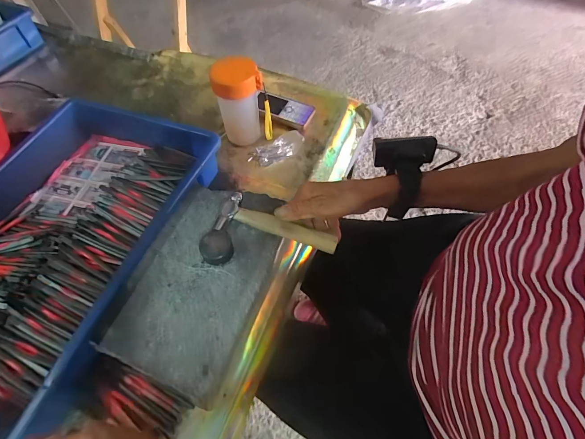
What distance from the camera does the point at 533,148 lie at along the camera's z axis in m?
1.25

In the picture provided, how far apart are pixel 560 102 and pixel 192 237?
1.62 meters

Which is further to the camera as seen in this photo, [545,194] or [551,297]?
[545,194]

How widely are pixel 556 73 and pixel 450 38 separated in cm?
48.6

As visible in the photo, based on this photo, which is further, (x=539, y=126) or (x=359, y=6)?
(x=359, y=6)

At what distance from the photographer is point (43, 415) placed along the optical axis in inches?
12.47

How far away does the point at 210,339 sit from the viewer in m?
0.34

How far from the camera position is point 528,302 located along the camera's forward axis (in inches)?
8.82

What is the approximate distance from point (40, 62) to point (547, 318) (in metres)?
0.98

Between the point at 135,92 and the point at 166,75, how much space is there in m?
0.07

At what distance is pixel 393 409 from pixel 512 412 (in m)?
0.25

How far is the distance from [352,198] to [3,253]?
0.46 m

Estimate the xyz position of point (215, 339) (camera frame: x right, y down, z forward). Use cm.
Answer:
(-8.2, 12.6, 33.5)

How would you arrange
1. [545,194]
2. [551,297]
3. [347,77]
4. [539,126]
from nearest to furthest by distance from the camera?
1. [551,297]
2. [545,194]
3. [539,126]
4. [347,77]

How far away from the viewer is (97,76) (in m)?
0.67

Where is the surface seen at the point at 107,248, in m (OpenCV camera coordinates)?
(-0.243, 0.038, 0.408)

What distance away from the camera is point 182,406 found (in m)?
0.35

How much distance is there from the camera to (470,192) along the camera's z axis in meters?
0.36

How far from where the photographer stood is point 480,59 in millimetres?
1524

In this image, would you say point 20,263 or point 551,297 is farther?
point 20,263

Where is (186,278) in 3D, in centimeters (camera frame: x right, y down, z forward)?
(-12.5, 6.8, 36.9)

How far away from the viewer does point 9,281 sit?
0.38m

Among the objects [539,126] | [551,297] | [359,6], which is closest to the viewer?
[551,297]
